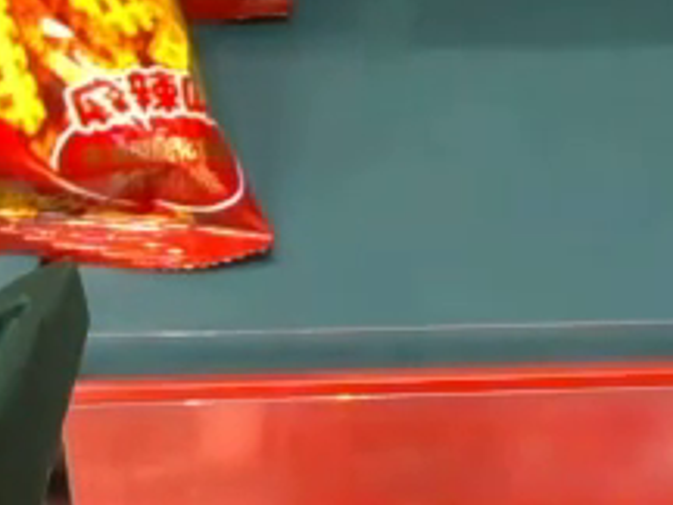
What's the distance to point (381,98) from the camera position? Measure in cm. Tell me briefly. It's roughly 29.4 cm from the lens.
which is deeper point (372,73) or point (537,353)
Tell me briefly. That would be point (372,73).
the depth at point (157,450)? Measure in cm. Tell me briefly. Around 21.4 cm.
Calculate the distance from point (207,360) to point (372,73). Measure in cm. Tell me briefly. About 11.9 cm apart.
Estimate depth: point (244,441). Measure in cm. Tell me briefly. Roughly 21.3 cm from the viewpoint.
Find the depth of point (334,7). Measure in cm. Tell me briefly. It's about 33.5 cm away.
